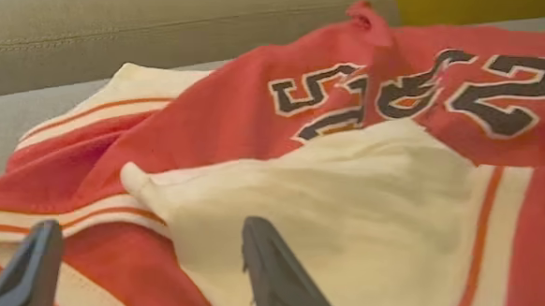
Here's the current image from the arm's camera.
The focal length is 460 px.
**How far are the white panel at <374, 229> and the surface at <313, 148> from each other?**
4.3 cm

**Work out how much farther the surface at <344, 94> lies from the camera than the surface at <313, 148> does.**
3.9 cm

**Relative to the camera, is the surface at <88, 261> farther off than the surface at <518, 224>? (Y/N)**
N

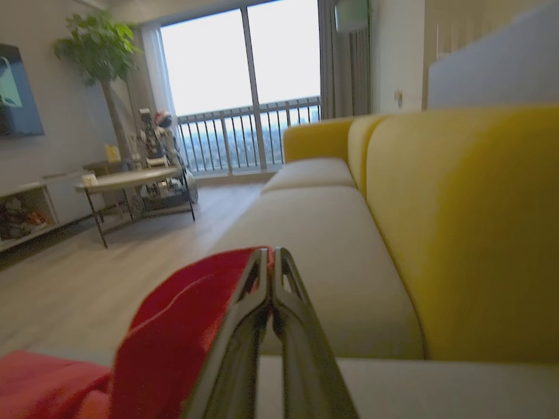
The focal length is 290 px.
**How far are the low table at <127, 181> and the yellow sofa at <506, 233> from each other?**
204.8 cm

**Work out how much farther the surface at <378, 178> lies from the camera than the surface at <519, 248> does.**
73.3 cm

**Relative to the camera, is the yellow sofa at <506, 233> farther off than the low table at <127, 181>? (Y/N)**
N

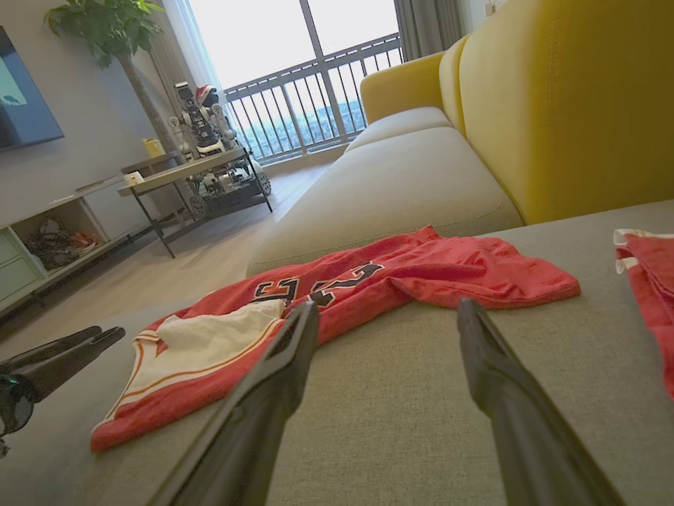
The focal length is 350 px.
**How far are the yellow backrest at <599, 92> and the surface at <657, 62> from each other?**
7.2 cm

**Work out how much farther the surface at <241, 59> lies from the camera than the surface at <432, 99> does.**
129.9 cm

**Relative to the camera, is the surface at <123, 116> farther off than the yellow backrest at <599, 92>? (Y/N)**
Y

